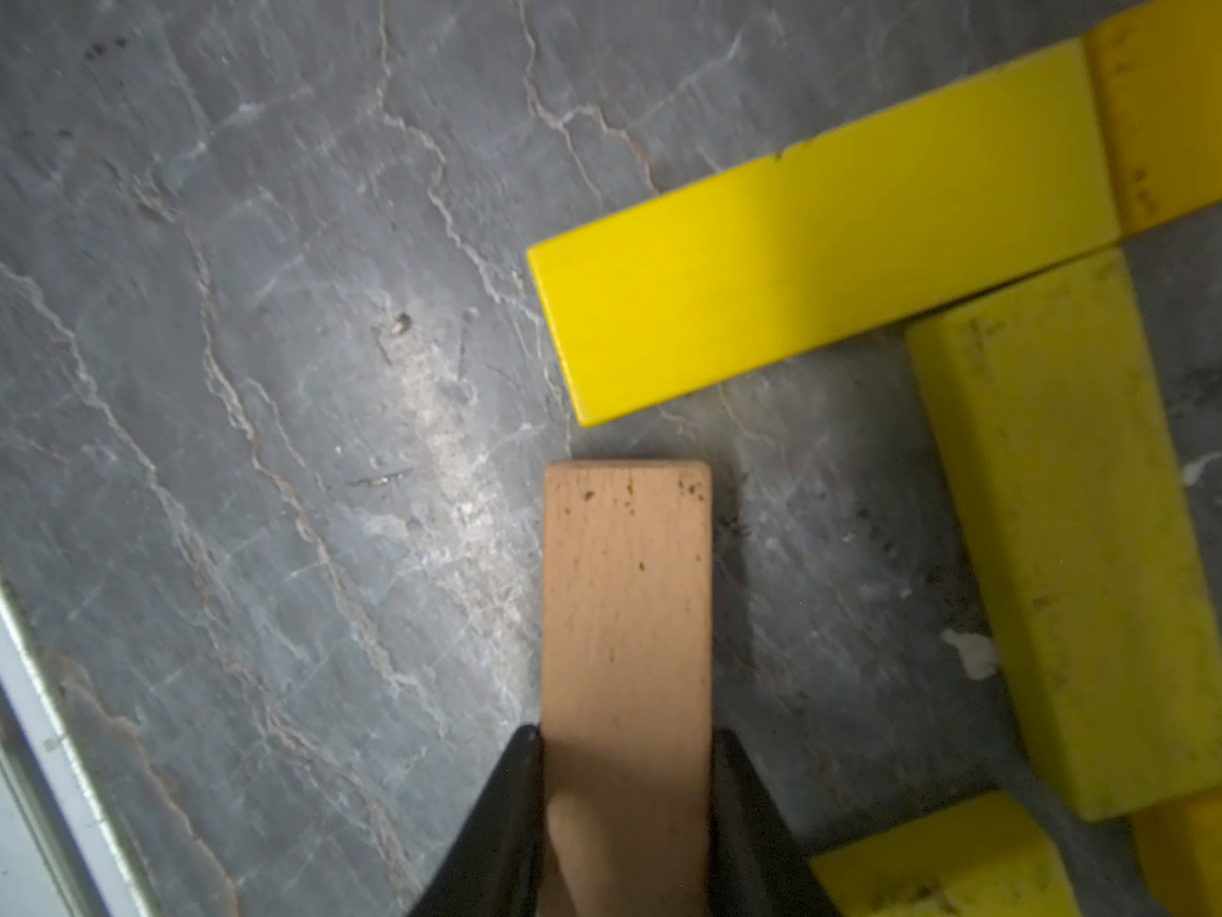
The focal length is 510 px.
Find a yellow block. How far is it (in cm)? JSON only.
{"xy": [955, 192], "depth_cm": 7.8}
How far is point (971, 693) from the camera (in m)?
0.101
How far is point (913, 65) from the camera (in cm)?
8.8
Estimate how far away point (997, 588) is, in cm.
9.1
